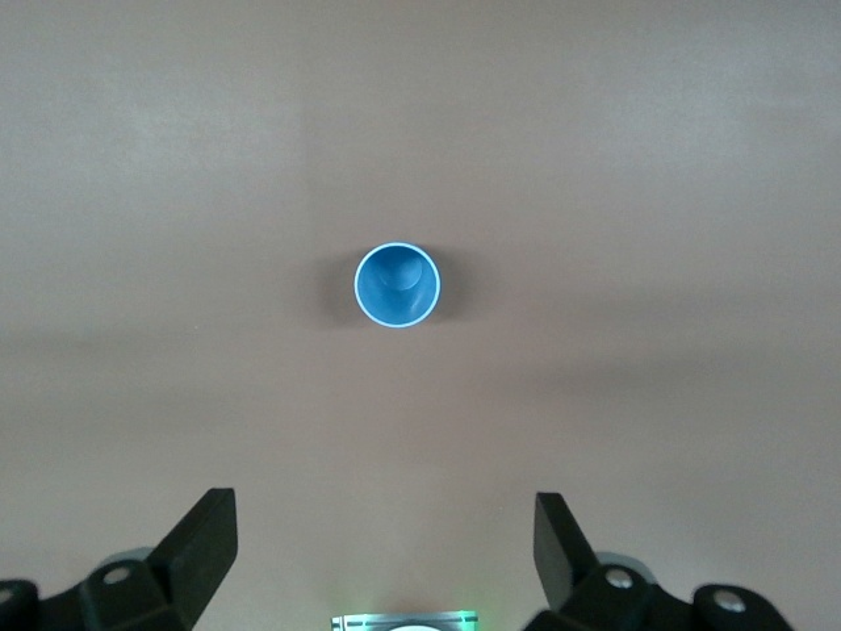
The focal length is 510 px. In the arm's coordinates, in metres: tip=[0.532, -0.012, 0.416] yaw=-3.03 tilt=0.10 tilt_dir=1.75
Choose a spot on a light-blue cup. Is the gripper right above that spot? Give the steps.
Light-blue cup: at (398, 279)
Where the gripper would land: (407, 293)
Offset right in the picture ≈ -0.009 m
Offset up in the picture ≈ 0.014 m
Picture right, in the arm's axes = (cos(yaw), sin(yaw)) = (cos(-3.03), sin(-3.03)) = (-0.994, -0.111)
Picture up, in the arm's axes = (-sin(yaw), cos(yaw)) = (0.111, -0.994)
Move = offset right × picture right + offset up × picture up = -0.009 × (-0.994, -0.111) + 0.014 × (0.111, -0.994) = (0.010, -0.013) m
New position = tip + move = (0.532, -0.012) + (0.010, -0.013) = (0.542, -0.025) m
Distance to move = √(0.010² + (-0.013)²) = 0.016 m
Lined up (within 0.02 m)? 0.016 < 0.02, so yes
